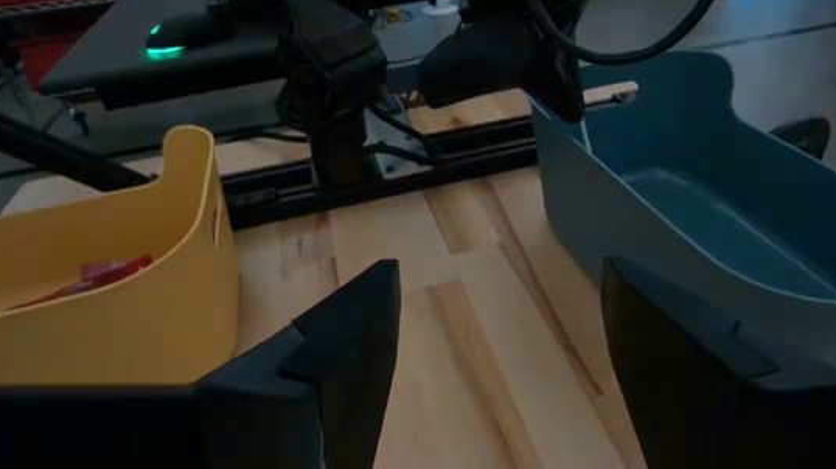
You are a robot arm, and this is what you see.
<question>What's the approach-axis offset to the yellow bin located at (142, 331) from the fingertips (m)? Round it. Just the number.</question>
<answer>0.13</answer>
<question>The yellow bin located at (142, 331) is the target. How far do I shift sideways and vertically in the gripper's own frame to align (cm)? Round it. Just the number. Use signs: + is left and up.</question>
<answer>[17, -11]</answer>
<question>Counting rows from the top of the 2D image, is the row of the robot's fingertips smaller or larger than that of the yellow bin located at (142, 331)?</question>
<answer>smaller</answer>
